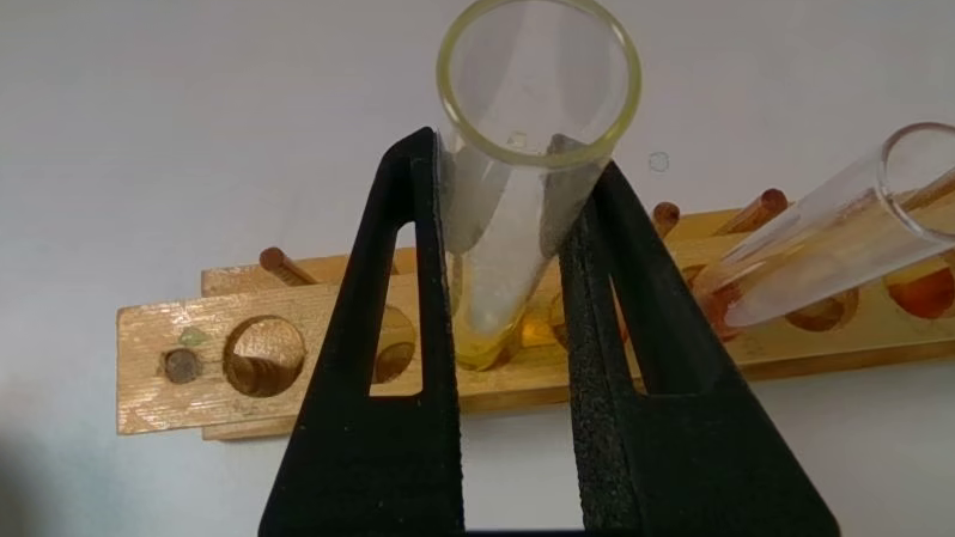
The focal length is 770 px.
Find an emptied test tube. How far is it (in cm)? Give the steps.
Position in the image: (916, 197)
Edge pixels: (827, 182), (869, 280)
Apparent size = √((869 − 827)² + (280 − 182)²) = 107 px
Physical size ≈ 1.7 cm
Distance from the camera = focal length × physical size / apparent size = 770 × 1.7 / 107 = 12.2 cm
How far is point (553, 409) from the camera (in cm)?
28.4
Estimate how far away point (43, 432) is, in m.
0.297
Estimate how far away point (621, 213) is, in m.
0.110
